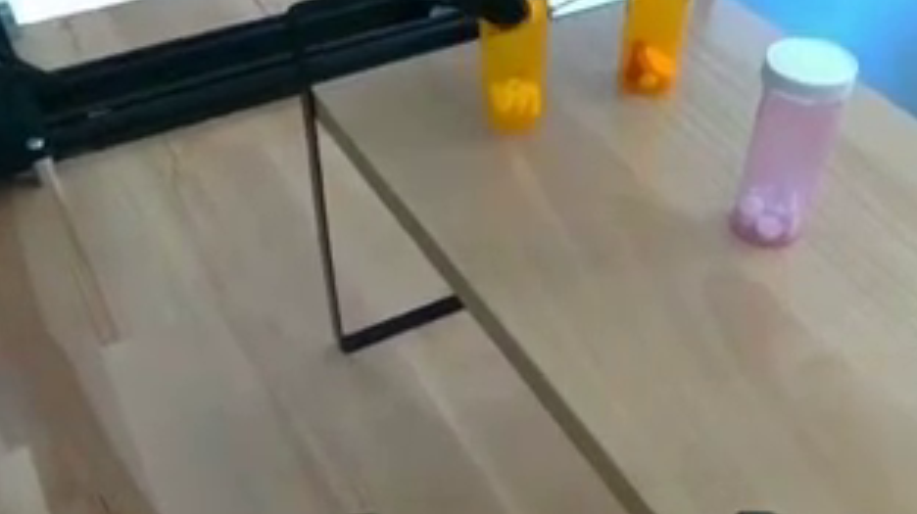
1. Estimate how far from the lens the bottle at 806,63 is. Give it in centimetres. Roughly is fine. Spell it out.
twenty-seven centimetres
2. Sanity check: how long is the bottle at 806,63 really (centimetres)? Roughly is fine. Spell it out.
six centimetres
